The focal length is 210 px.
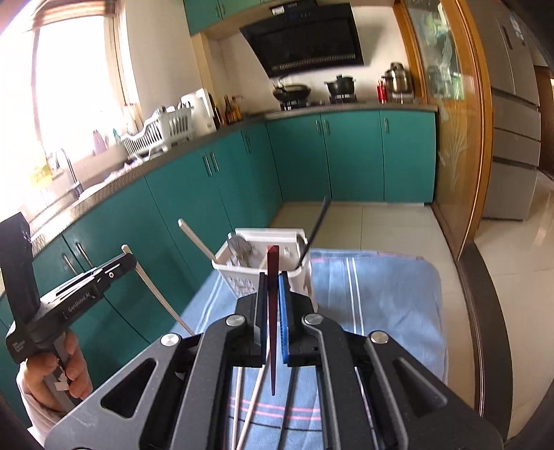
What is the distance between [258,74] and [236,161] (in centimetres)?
124.6

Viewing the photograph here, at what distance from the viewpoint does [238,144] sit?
1219mm

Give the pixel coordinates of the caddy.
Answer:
[263,267]

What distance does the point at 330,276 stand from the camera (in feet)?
1.46

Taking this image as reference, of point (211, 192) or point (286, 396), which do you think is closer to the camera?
point (286, 396)

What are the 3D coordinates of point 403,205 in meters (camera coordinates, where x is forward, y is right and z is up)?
(1.484, 1.031, 0.150)

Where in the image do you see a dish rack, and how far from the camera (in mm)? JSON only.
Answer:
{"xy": [159, 133], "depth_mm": 809}

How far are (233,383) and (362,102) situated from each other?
1.67 metres

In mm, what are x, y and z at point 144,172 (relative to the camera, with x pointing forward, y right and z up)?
(650, -468, 187)

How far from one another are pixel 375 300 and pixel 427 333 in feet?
0.42

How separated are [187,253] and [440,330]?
925 mm

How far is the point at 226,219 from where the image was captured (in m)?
1.14

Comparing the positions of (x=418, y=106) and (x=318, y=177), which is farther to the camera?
(x=318, y=177)

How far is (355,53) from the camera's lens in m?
1.27

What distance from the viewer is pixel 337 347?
2.40 inches

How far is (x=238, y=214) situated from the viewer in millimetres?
1241

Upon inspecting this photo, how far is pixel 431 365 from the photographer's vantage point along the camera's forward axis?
215 millimetres

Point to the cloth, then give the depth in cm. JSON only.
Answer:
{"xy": [381, 298], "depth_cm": 35.9}

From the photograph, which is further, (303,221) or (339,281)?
(303,221)

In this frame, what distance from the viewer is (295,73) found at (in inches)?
64.30
